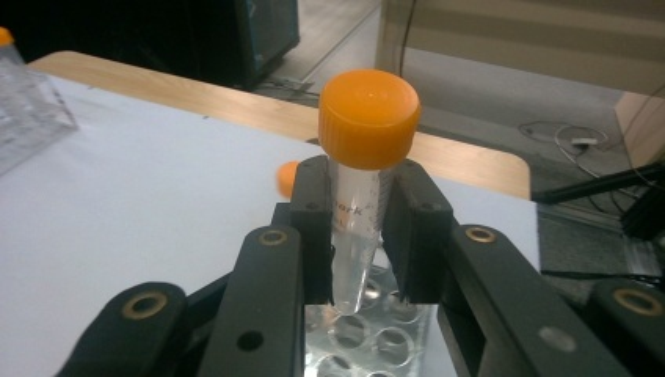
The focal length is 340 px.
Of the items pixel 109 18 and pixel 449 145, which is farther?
pixel 109 18

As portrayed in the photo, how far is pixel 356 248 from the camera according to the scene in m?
0.10

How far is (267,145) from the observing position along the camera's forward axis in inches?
15.87

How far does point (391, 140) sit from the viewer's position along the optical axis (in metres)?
0.06

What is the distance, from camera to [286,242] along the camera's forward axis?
0.234 feet

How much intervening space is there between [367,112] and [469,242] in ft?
0.12

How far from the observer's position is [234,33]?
4.872 feet

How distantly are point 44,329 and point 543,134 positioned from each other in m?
1.84

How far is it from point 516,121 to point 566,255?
2.498 ft

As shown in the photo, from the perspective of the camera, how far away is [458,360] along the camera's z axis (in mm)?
71

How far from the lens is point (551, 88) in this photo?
6.241ft

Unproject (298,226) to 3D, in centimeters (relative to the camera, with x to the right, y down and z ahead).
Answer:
(-0.7, 0.8, 7.7)

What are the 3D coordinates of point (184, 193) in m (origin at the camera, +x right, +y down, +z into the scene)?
(-0.150, 0.005, 0.347)

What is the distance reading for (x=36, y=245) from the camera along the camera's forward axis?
0.30 m

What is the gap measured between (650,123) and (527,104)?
51.7cm

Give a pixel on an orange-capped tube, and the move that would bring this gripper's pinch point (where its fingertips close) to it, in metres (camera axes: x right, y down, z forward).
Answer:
(361, 189), offset (-0.002, -0.008, -0.036)

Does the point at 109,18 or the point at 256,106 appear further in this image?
the point at 109,18

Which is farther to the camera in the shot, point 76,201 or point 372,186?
point 76,201
